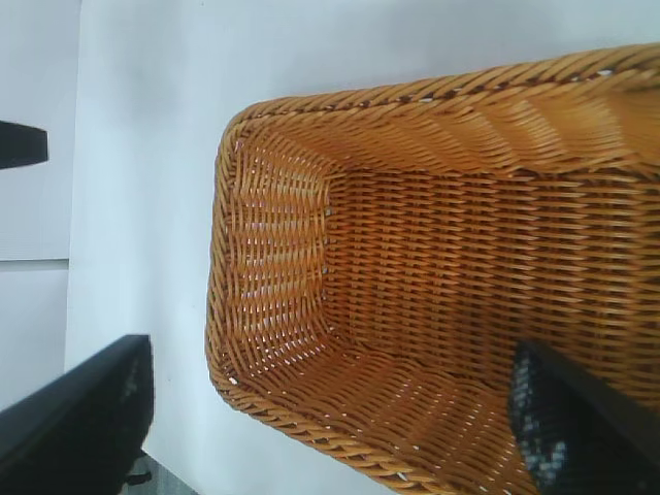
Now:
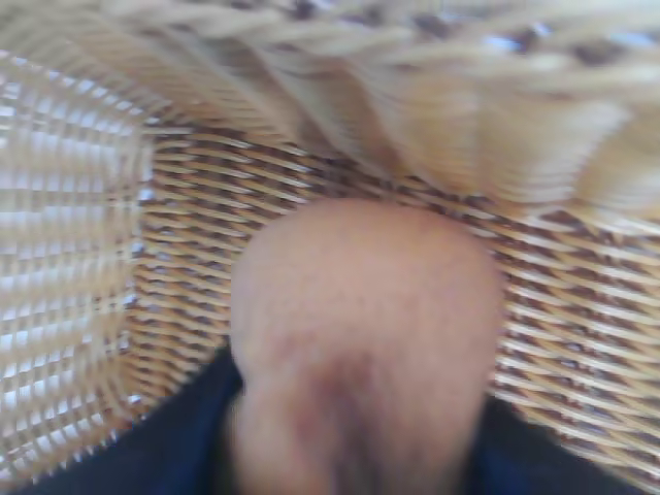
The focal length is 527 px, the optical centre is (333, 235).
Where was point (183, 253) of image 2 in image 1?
[348, 238]
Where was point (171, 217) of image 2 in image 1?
[341, 220]
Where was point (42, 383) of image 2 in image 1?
[286, 315]
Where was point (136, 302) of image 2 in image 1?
[328, 271]
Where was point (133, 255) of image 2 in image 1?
[324, 245]
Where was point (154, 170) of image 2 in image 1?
[330, 198]
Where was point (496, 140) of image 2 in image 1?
[457, 136]
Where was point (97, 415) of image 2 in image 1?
[313, 335]
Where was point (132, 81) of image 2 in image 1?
[316, 153]
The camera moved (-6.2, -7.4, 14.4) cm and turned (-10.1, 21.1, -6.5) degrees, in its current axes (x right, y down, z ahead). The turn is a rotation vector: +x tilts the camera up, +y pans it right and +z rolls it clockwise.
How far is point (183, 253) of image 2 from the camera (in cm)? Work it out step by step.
Match in image 1: (348, 238)
Lens distortion: small
Without the rotation = (348, 238) rotated by (10.1, -21.1, 6.5) degrees = (150, 131)
Shift in y = 131 - 253 = -122 px
Pixels from centre = 131 - 235 = -104 px
Depth = (focal length · move down - pixels from centre · move ahead) / shift = (527 · (-7.4) - (-104) · 14.4) / (-122) = (-3899.8 - (-1497.6)) / (-122) = -2402.2 / (-122) = 19.7 cm
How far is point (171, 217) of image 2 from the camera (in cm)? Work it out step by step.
Match in image 1: (341, 220)
Lens distortion: small
Without the rotation = (341, 220) rotated by (10.1, -21.1, 6.5) degrees = (144, 110)
Shift in y = 110 - 217 = -107 px
Pixels from centre = 110 - 235 = -125 px
Depth = (focal length · move down - pixels from centre · move ahead) / shift = (527 · (-7.4) - (-125) · 14.4) / (-107) = (-3899.8 - (-1800)) / (-107) = -2099.8 / (-107) = 19.6 cm
